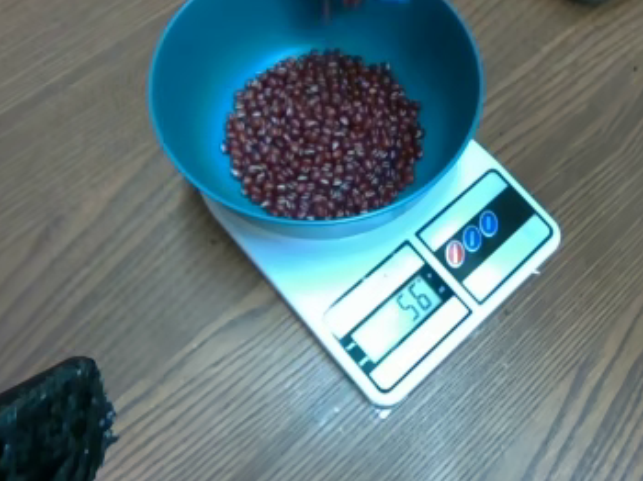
With the gripper as reference, the blue bowl at pixel <265, 15> sits to the left.
Distance from the fingertips to the white scale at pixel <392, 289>: 24.4 centimetres.
Projected onto the approach axis, the distance from the fingertips to the blue bowl at pixel <265, 15> comes to 29.1 centimetres.
